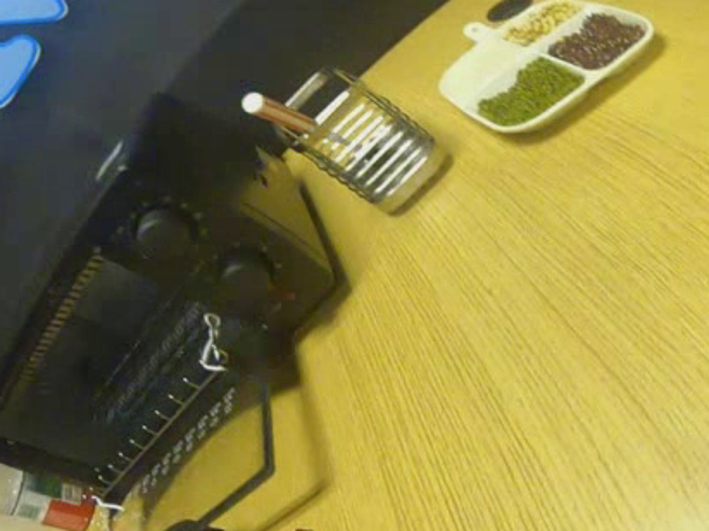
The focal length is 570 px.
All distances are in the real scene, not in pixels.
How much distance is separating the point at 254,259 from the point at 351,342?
9.0cm

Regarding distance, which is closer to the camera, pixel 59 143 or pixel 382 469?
pixel 382 469

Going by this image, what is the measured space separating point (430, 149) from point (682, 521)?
0.308 m

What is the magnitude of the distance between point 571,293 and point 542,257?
3.4cm

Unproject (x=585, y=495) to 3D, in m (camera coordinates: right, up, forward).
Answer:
(0.096, -0.098, 0.191)

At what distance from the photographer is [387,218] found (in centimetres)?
42.4

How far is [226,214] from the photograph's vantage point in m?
0.347

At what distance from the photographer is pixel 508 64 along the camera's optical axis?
1.247 feet

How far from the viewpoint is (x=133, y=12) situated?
21.12 inches

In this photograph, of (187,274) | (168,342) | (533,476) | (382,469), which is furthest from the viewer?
(168,342)

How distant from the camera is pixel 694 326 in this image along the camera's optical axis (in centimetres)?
20.0

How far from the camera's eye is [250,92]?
61.5 centimetres

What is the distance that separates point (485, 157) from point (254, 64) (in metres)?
0.350

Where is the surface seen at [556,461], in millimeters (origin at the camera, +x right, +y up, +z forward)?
(88, -89, 211)

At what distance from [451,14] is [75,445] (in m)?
0.641

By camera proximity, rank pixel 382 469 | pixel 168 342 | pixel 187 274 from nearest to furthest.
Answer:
pixel 382 469
pixel 187 274
pixel 168 342

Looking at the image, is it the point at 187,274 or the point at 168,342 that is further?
the point at 168,342

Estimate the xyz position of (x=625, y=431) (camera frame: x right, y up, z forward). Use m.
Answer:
(0.111, -0.068, 0.196)

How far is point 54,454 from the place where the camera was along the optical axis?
1.408 feet

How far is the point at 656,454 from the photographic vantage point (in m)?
0.181

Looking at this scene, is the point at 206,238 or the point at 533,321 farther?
the point at 206,238

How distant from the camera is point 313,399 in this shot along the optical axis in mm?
368

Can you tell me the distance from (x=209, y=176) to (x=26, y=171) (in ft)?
1.281
